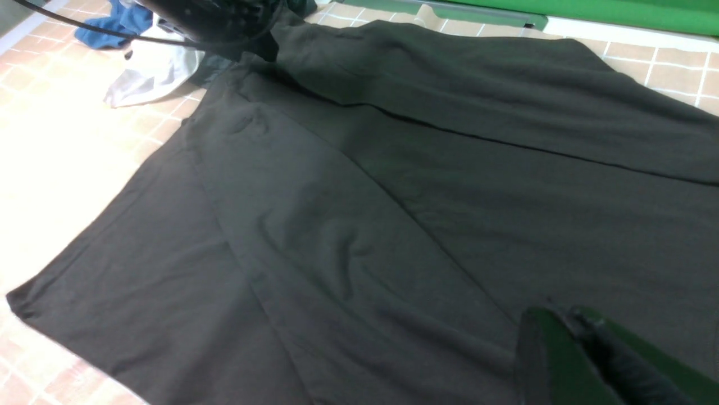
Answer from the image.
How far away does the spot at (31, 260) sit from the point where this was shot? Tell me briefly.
Approximately 0.545 m.
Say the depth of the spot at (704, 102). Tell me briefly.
Close to 0.481 m.
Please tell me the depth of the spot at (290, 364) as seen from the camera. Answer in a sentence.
I'd say 0.413 m.
